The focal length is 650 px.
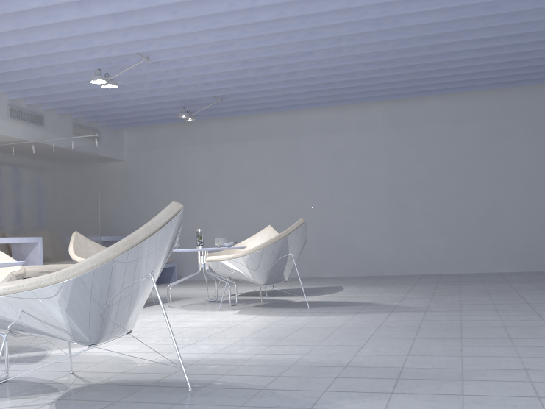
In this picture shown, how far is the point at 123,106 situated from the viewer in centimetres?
871

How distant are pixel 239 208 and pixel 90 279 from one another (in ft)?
25.8

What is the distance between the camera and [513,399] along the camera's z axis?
2248mm

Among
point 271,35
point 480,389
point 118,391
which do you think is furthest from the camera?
point 271,35

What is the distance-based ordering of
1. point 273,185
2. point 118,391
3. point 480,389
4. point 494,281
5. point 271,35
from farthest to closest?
point 273,185 → point 494,281 → point 271,35 → point 118,391 → point 480,389

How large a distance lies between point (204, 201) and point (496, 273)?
446 cm

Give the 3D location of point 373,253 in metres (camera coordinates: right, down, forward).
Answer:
(1.47, 0.72, 9.56)

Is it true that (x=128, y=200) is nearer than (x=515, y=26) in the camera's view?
No

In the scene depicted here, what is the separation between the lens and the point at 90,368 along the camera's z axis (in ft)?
10.2

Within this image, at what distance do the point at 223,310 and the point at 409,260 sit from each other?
15.0 feet

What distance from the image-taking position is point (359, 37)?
6453 millimetres

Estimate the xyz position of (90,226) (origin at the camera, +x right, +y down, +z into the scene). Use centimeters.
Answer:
(-224, 28, 794)

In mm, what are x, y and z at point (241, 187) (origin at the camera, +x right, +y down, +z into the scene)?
(-482, -255, 10149)

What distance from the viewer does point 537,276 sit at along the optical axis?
793 centimetres

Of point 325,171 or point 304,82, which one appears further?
point 325,171

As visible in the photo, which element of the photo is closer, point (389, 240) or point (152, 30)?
point (152, 30)

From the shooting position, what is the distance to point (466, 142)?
9.27 m

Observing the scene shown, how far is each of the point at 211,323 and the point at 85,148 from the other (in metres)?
4.10

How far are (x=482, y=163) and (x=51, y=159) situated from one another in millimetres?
5801

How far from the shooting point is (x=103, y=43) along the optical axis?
6037 millimetres

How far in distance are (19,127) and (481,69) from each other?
18.6ft

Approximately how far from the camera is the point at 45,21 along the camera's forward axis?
5398 millimetres

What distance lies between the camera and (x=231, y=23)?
224 inches
